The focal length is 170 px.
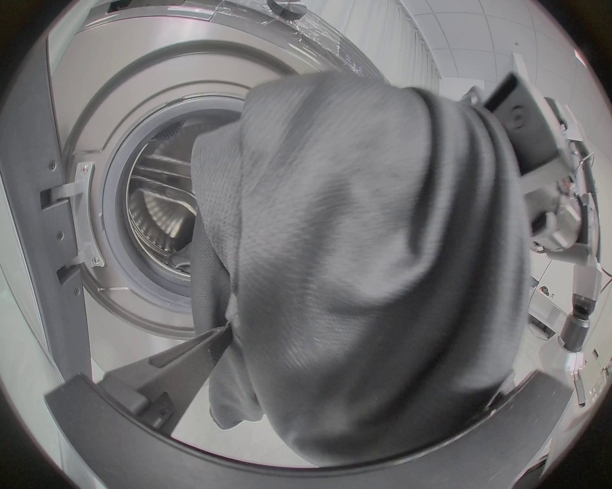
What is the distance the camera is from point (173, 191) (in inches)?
14.11

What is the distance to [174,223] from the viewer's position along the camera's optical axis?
15.96 inches

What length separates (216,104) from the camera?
14.0 cm

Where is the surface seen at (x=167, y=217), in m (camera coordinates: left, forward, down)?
(0.393, 0.386, -0.078)

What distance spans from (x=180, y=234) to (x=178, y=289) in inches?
11.05

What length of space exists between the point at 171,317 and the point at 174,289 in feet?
0.17

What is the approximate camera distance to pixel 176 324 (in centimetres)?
22.8

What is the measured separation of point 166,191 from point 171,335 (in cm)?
35.6

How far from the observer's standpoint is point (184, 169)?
0.35 m

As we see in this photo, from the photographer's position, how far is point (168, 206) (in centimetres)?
37.2

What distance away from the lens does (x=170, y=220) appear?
0.40 metres

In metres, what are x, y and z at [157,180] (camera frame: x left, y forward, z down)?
(0.384, 0.324, -0.167)

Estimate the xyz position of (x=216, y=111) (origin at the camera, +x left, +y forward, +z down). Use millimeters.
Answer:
(104, 147, -157)

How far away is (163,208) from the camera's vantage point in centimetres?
36.8

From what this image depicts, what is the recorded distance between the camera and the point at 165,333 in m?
0.21
